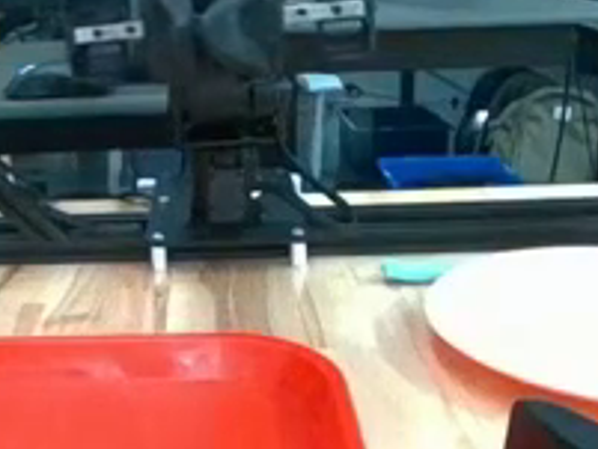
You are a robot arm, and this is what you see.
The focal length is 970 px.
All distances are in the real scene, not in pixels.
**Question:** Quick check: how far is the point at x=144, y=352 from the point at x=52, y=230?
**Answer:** That's roughly 23.6 cm.

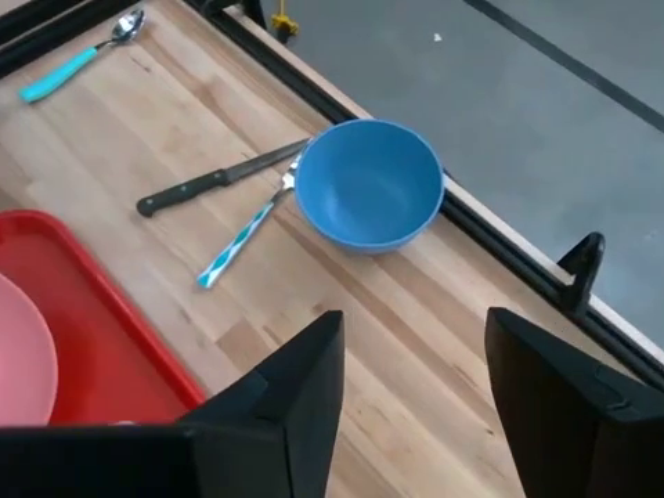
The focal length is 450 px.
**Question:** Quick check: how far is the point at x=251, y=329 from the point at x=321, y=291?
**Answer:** That's roughly 8.2 cm.

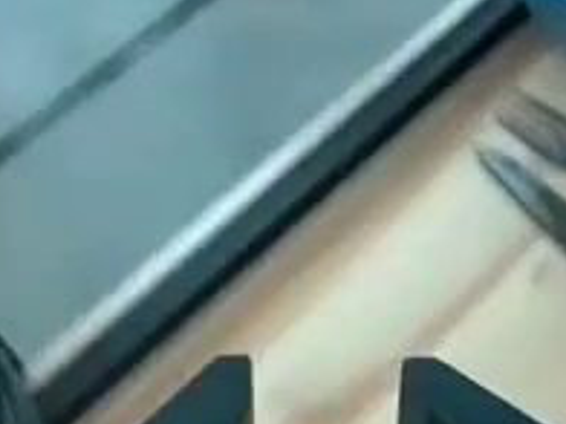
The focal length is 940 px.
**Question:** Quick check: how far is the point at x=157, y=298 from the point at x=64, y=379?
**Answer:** That's roughly 5.6 cm.

